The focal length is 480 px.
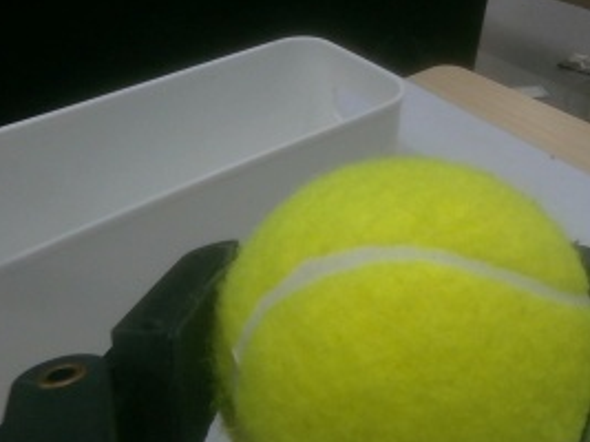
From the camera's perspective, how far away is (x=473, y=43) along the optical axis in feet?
4.106

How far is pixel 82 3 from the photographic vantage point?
92.8cm

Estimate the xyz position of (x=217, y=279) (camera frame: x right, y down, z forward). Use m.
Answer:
(-0.012, 0.009, 0.078)

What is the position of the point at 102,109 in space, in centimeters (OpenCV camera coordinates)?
(-9.2, -5.4, 24.6)

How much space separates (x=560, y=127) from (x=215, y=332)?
0.425 metres

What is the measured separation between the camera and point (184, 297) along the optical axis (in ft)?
0.239

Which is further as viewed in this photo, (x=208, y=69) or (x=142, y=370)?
(x=208, y=69)

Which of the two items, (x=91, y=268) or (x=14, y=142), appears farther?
(x=14, y=142)

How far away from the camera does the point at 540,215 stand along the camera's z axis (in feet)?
0.187

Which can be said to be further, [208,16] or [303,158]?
[208,16]

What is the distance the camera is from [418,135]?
14.45 inches

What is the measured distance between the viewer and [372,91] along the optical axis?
255mm

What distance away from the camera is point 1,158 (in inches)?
9.17

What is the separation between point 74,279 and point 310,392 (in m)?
0.152

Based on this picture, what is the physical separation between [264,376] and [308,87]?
0.854 ft

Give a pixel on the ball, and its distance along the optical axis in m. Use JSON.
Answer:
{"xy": [414, 339], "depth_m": 0.047}

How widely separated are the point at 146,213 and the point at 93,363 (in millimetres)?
120

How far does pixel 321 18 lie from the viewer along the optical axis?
1195 millimetres
